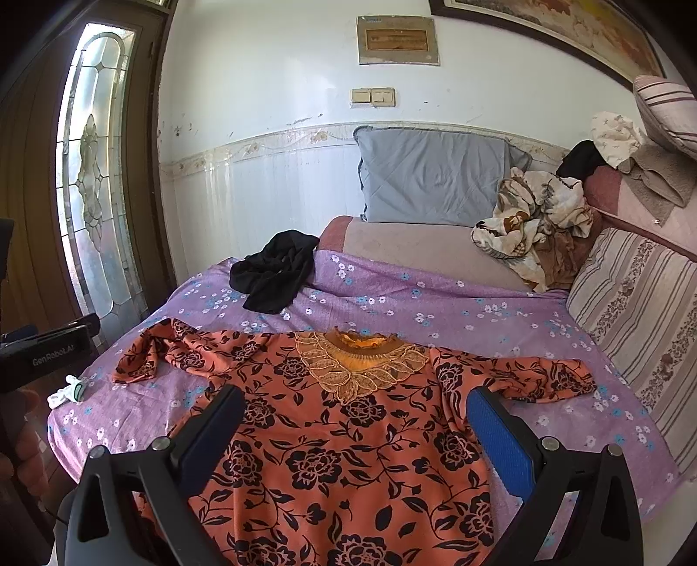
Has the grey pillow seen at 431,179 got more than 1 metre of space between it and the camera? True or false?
false
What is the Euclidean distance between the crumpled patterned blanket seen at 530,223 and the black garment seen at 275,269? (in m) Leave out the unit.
0.839
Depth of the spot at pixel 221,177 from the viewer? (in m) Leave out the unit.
1.007
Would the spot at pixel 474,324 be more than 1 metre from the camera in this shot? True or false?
false
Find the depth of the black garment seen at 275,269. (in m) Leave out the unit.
0.820
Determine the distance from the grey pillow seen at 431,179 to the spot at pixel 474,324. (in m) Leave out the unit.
0.515
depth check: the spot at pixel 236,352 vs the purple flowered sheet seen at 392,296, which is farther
purple flowered sheet seen at 392,296
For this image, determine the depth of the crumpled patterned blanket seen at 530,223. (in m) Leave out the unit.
0.699
